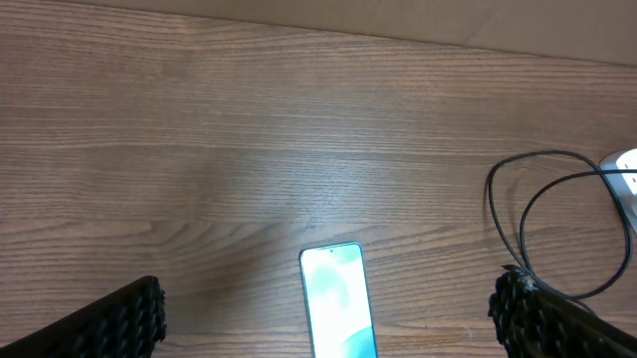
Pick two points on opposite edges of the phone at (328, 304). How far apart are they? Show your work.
Physical span ≈ 7.4 cm
Endpoints: (307, 308), (368, 299)
Apparent span = sqrt((368 - 307)^2 + (308 - 299)^2) = 62 px
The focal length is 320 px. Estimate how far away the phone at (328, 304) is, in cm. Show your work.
Distance = focal length * physical span / apparent span = 320 * 7.4 / 62 = 38.2 cm
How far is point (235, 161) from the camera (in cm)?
38.9
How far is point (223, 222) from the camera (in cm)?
37.8
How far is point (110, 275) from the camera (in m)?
0.351
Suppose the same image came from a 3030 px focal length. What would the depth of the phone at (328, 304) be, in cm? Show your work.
Distance = focal length * physical span / apparent span = 3030 * 7.4 / 62 = 361.6 cm
